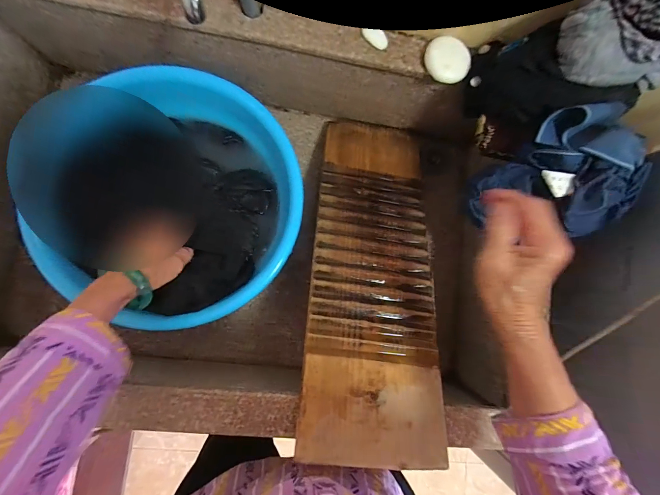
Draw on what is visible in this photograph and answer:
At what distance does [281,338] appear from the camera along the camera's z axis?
54.2 cm

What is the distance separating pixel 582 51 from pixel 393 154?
0.900 ft

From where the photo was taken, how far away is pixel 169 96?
1.406 ft

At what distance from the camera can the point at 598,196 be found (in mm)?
330

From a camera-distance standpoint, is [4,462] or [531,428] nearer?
[4,462]

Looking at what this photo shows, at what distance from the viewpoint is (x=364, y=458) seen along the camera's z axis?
33.1cm

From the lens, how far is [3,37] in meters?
0.420

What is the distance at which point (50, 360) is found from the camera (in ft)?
0.808

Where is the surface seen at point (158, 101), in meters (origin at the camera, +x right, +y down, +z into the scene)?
(-0.238, -0.202, 0.426)

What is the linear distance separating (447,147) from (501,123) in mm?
163

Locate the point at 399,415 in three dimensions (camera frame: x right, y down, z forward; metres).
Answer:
(0.080, 0.193, 0.353)

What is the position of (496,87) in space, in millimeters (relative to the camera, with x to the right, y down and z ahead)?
(213, -205, 393)

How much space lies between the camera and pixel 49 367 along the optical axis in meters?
0.243

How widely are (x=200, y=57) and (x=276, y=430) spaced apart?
1.632 feet

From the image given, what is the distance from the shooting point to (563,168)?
356 millimetres

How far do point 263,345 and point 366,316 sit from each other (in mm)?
225

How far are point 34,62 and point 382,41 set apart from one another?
52.8 centimetres

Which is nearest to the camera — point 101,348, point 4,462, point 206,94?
point 4,462

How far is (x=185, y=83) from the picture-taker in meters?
0.426

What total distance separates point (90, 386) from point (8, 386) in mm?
51

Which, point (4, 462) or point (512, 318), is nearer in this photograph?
point (4, 462)

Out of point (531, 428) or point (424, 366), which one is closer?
point (531, 428)

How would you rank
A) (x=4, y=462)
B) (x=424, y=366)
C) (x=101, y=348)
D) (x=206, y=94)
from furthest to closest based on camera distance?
1. (x=206, y=94)
2. (x=424, y=366)
3. (x=101, y=348)
4. (x=4, y=462)
